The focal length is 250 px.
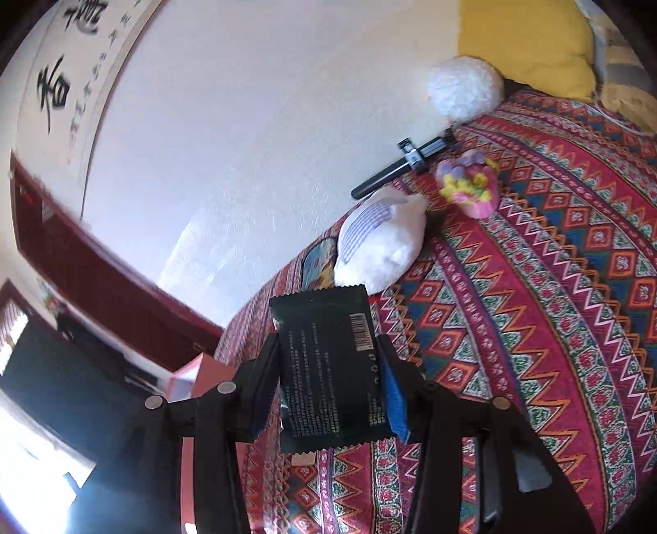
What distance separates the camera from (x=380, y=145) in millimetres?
557

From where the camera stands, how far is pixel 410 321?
0.908 feet

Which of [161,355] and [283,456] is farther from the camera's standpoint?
[161,355]

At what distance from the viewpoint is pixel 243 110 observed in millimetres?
501

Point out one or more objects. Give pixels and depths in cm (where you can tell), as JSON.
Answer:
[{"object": "white plush pouch", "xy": [382, 242], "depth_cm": 26.4}, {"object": "white fluffy ball", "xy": [464, 86], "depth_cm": 34.5}, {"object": "black sachet", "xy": [329, 370], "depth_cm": 9.4}, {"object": "black stick", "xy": [403, 169], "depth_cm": 47.9}, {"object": "red patterned cloth", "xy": [534, 329], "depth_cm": 15.8}, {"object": "yellow cushion", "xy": [526, 45]}]

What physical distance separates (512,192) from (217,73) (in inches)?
25.89

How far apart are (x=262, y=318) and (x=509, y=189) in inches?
22.71

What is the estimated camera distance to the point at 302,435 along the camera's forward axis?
0.08m

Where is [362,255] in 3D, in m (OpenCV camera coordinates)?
(0.042, -0.017, 0.276)

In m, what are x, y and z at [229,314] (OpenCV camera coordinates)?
(-0.407, 0.184, 1.005)

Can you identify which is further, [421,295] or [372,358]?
[421,295]

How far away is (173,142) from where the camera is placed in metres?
0.54

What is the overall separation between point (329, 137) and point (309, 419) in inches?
23.74

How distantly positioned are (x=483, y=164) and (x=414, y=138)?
0.38 metres

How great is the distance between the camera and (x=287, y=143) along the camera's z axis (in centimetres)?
56.2

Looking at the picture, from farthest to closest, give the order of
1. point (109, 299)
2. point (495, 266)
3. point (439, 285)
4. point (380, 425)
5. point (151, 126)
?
point (109, 299) > point (151, 126) > point (439, 285) > point (495, 266) > point (380, 425)

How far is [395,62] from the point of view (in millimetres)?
411

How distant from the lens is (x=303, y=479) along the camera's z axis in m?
0.23
